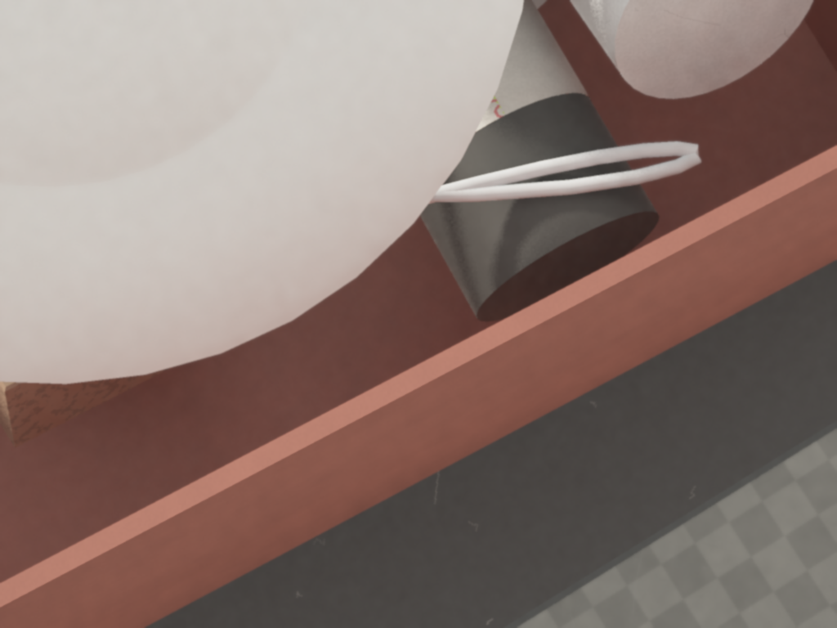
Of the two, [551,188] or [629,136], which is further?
[629,136]

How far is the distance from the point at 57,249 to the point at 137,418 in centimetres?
11.7

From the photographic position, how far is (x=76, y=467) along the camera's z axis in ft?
1.814

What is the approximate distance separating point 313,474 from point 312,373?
0.433 ft

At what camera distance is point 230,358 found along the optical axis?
56.1 cm

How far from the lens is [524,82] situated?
1.580 ft

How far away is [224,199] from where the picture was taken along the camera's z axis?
0.451 meters

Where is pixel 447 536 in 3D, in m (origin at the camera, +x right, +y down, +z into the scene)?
(0.009, 0.071, 0.551)

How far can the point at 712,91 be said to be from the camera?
22.84 inches

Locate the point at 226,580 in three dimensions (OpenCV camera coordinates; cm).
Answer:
(-6.0, 8.3, 54.0)

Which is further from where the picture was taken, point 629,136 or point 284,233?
point 629,136

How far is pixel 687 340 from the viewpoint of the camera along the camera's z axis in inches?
22.23

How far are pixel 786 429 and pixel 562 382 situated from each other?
9.4cm

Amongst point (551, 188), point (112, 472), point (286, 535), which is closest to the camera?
point (551, 188)

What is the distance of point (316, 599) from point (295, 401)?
0.208 ft

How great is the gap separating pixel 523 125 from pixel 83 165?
0.120 metres

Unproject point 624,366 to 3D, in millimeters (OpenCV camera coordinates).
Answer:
(65, 17, 548)

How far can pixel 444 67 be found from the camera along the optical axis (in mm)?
438

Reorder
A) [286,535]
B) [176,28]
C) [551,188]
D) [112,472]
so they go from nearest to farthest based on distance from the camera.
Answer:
[176,28], [551,188], [286,535], [112,472]

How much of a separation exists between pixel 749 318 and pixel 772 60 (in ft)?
0.292

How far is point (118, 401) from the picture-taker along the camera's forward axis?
0.558 meters

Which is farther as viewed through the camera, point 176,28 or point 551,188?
point 551,188

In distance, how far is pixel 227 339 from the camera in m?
0.460
